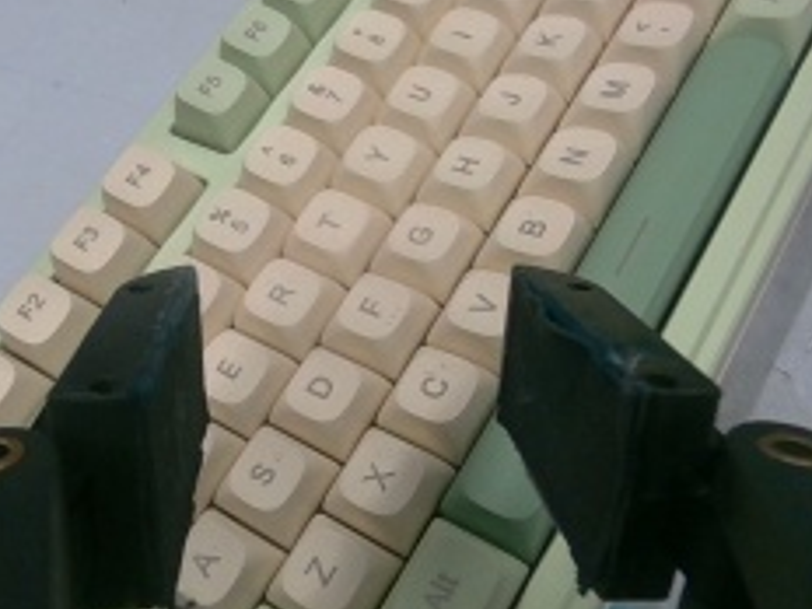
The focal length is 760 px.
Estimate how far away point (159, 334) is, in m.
0.089
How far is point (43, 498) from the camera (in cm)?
6.9
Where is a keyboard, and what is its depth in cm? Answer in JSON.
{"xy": [442, 124], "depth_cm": 16.4}
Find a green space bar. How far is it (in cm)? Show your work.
Location: (663, 215)
Opposite edges: (649, 147), (729, 191)
Span in the image = sqrt((729 - 649)^2 + (191 - 147)^2) = 91 px
True span: about 1.7 cm
Distance = focal length * true span / span in the image = 760 * 1.7 / 91 = 14.2 cm
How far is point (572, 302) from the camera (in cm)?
9.4
